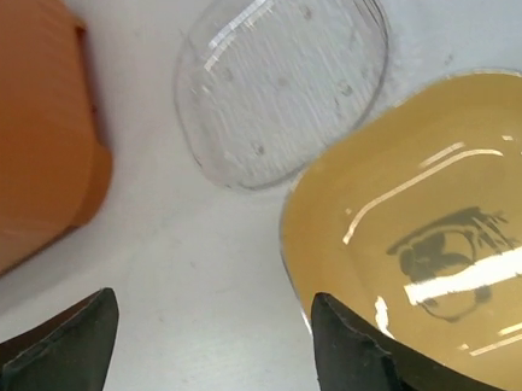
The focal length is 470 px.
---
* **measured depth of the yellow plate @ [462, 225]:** 23.5 cm
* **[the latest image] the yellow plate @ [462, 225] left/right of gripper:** right
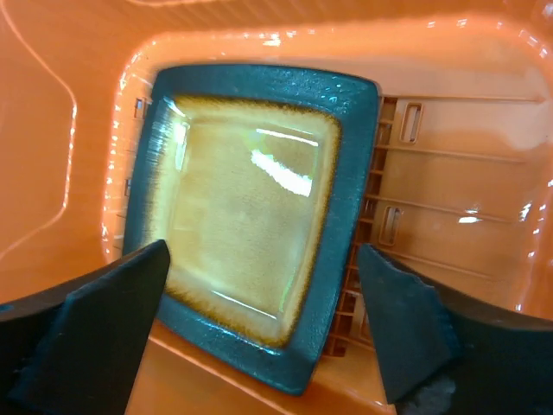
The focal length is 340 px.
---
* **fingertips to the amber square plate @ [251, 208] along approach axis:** 7.5 cm
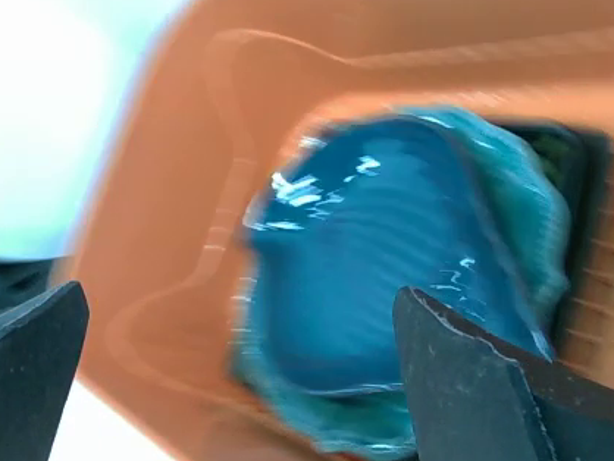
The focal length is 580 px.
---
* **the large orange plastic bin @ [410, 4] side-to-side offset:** right by 8.7 cm
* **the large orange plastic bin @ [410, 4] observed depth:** 32.2 cm
